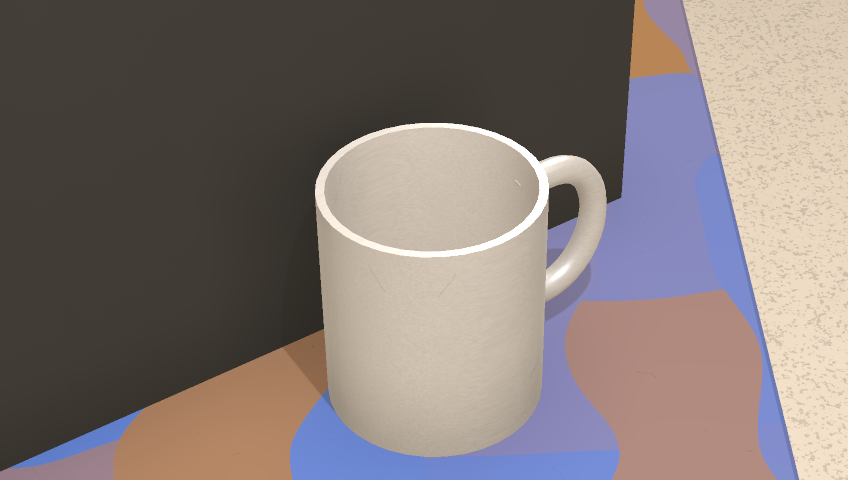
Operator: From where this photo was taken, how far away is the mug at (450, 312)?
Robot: around 0.520 m
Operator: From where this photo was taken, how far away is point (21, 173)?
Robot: around 0.501 m
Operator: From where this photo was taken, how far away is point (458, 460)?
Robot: around 0.556 m
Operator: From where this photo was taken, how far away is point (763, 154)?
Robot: around 1.943 m
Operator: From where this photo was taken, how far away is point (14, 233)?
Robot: around 0.510 m
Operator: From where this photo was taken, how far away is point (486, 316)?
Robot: around 0.526 m
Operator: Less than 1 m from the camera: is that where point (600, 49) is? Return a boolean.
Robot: true
